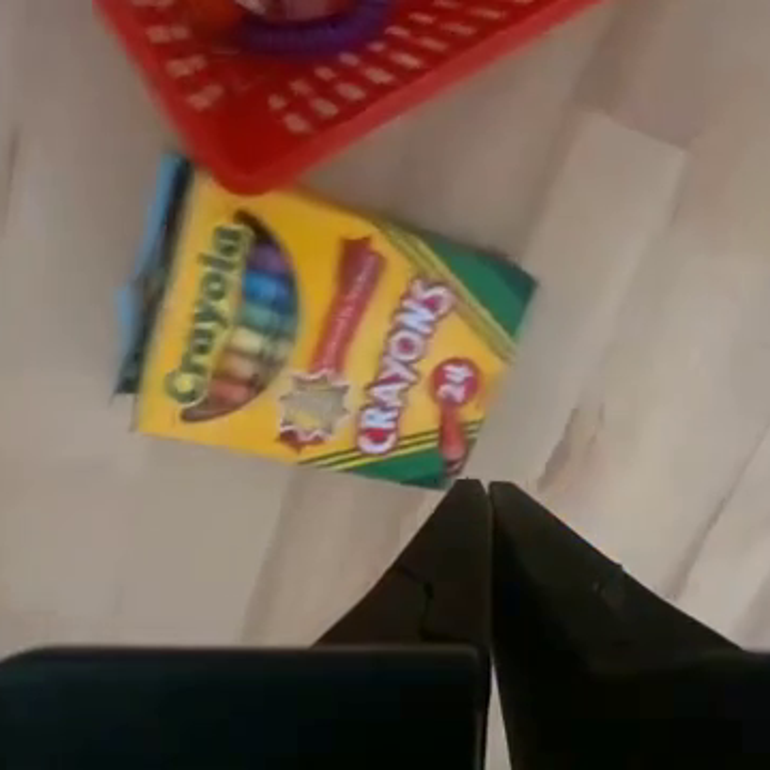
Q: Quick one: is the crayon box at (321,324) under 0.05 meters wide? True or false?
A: false
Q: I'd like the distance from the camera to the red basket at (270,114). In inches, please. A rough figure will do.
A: 6 inches
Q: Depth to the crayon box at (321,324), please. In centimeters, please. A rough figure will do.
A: 19 centimeters
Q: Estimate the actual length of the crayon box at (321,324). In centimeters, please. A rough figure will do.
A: 11 centimeters
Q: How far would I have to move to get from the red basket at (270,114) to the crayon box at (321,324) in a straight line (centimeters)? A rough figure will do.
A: 6 centimeters
